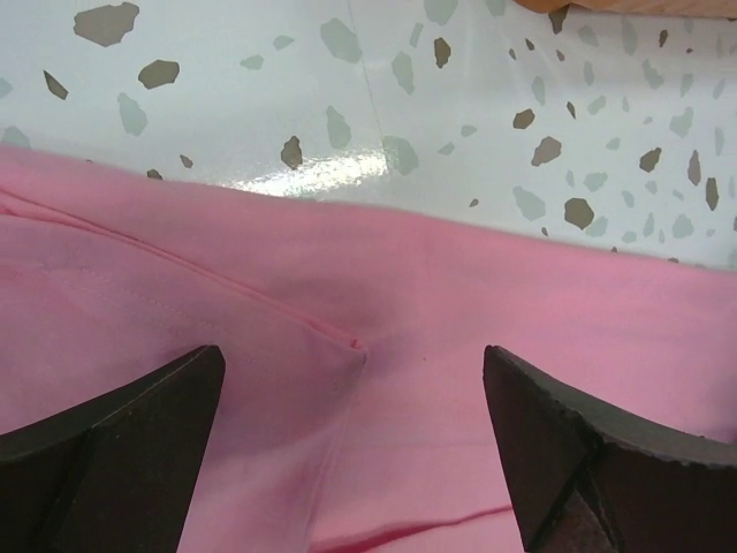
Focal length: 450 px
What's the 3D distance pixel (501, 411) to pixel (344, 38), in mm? 150 mm.
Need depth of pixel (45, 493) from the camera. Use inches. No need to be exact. 3 in.
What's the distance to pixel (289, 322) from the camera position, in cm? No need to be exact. 18 cm.
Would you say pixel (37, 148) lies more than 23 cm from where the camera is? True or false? False.
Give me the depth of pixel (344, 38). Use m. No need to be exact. 0.18 m.
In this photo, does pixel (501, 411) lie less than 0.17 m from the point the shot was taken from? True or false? True.
